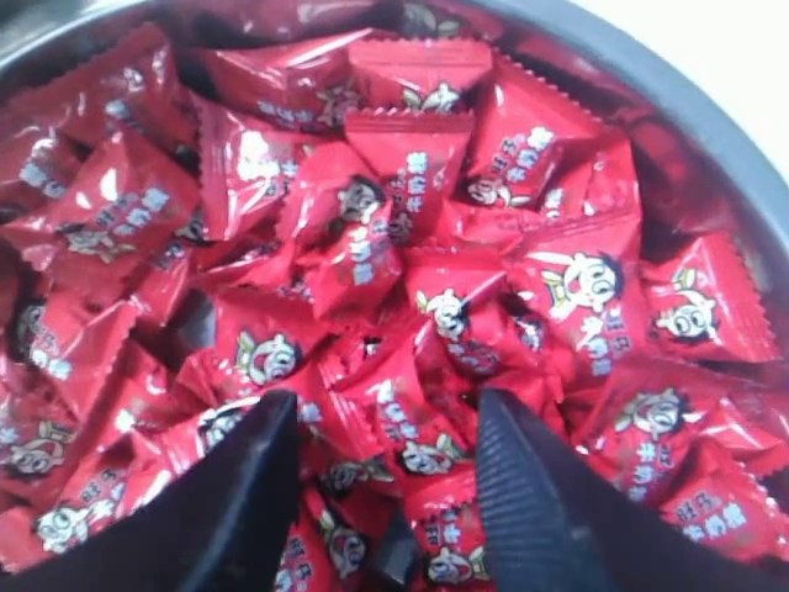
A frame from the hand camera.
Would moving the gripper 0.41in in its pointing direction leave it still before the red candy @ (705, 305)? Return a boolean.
True
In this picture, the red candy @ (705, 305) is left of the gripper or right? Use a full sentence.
To reach the red candy @ (705, 305), the hand has to go right.
